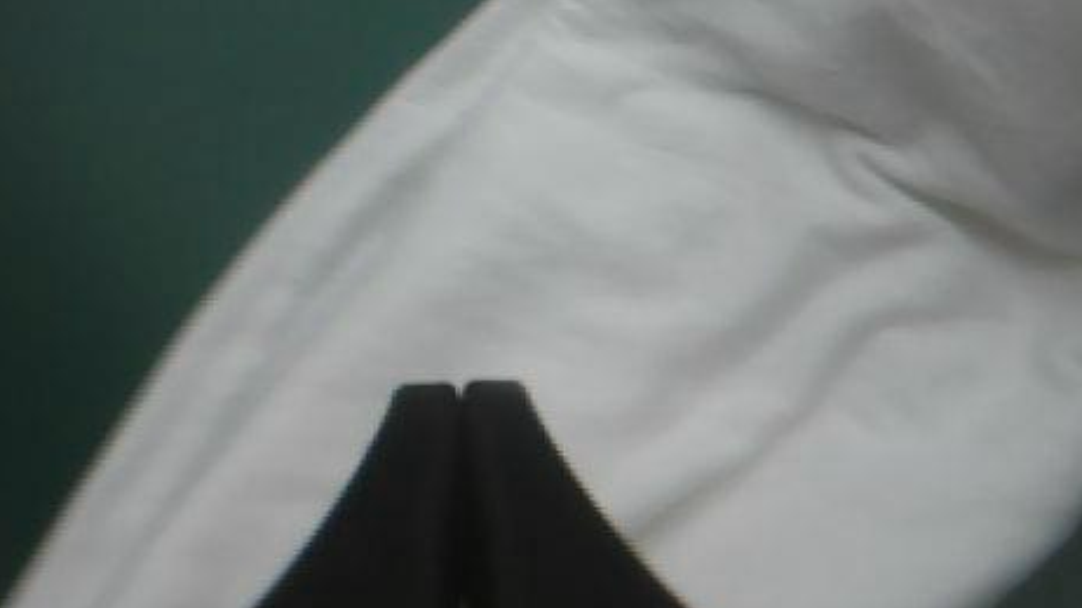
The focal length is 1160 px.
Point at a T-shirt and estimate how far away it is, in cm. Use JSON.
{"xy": [768, 196], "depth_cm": 26.2}
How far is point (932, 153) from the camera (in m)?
0.256
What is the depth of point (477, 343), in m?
0.261
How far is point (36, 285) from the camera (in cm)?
28.1
